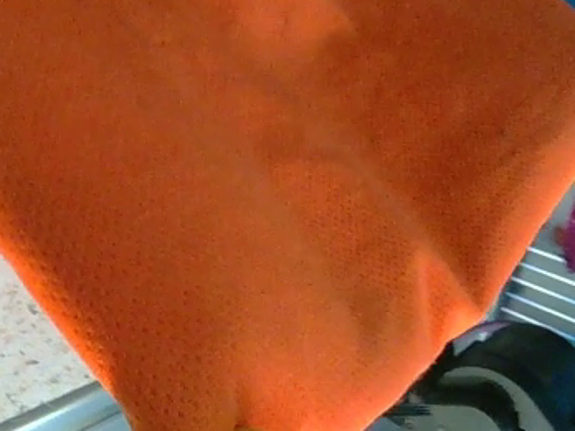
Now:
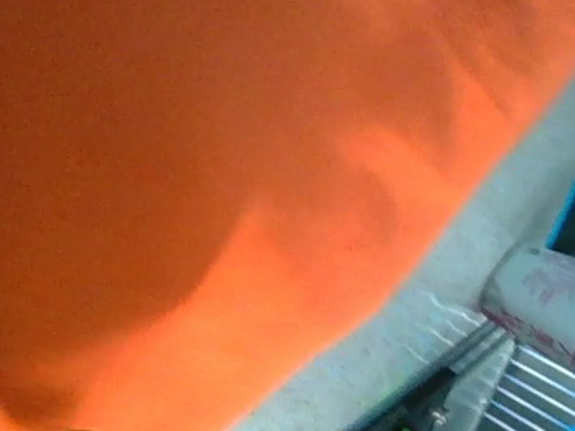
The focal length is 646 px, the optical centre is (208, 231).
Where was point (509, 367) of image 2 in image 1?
[510, 285]
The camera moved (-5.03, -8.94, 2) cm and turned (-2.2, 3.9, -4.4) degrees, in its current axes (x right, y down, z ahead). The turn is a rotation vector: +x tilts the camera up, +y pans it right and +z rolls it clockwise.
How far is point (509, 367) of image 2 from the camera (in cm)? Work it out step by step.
Same point in image 1: (510, 285)
Lens distortion: small
Without the rotation = (510, 285) rotated by (2.2, -3.9, 4.4) degrees = (453, 280)
Parallax in y = 280 - 367 = -87 px
Pixels from centre = 280 - 231 = 49 px
Depth = (focal length * move down - pixels from centre * move ahead) / parallax = (646 * (-8.94) - 49 * 2) / (-87) = (-5775.24 - 98) / (-87) = -5873.24 / (-87) = 67.5 cm
